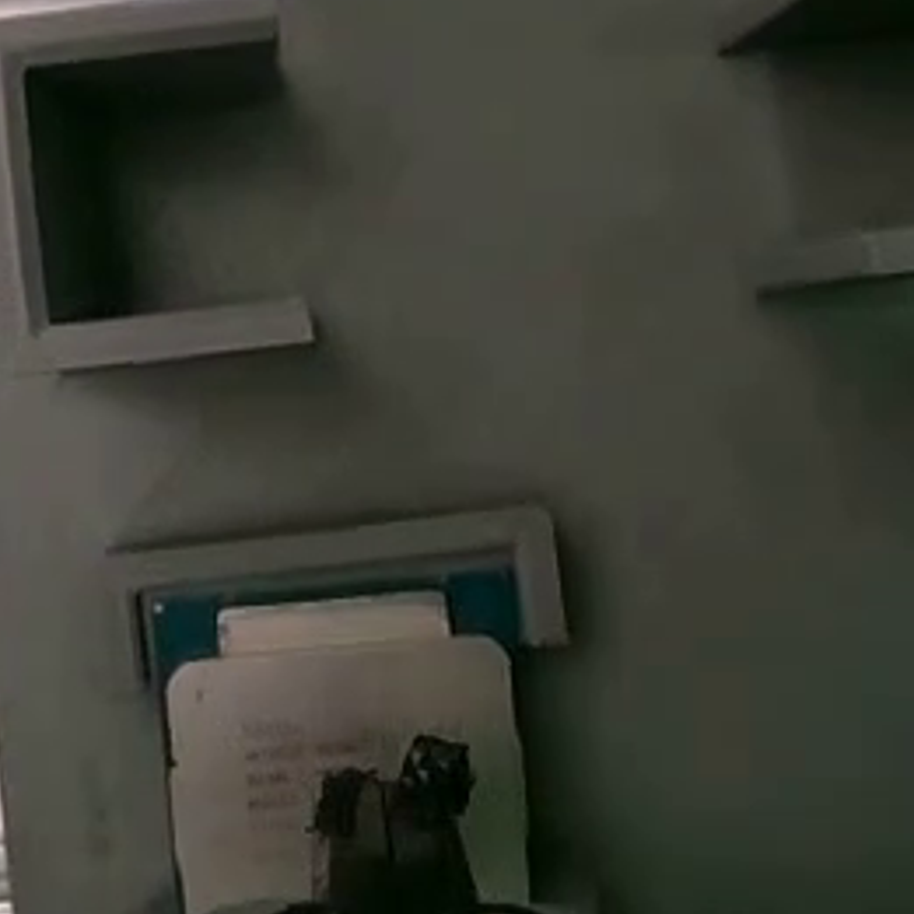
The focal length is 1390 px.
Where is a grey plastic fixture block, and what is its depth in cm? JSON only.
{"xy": [117, 106], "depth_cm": 17.7}
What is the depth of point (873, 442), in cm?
18.8
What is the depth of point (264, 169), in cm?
18.8
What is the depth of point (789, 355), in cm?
18.8
